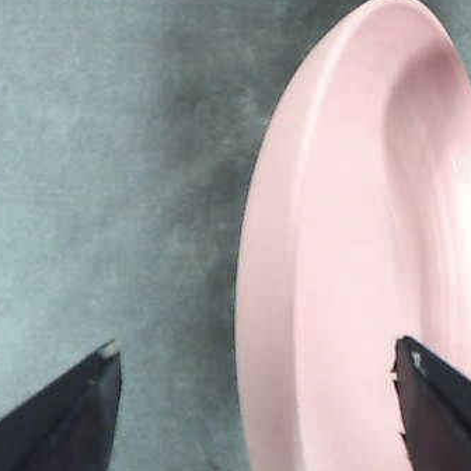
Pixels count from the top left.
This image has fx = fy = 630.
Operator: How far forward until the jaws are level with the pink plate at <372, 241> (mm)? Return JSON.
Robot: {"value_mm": 121}
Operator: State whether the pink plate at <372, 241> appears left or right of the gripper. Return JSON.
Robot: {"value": "right"}
